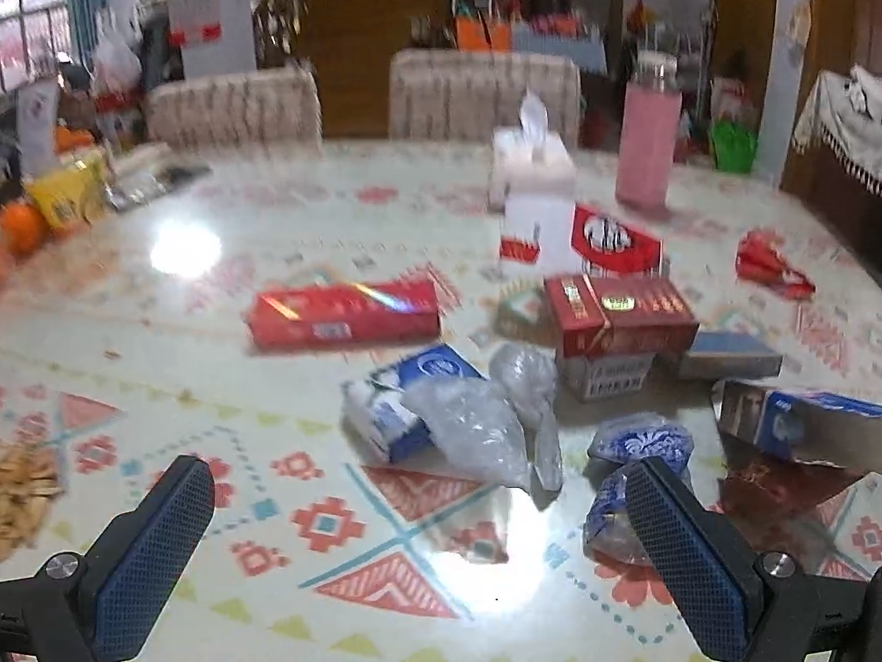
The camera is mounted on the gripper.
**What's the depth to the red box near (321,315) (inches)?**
13.3 inches

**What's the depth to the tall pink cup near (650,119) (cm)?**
48.4 centimeters

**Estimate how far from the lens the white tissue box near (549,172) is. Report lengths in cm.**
49.9 centimeters

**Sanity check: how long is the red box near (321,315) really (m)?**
0.138 meters

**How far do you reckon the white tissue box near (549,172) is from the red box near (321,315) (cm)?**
30.7 centimeters

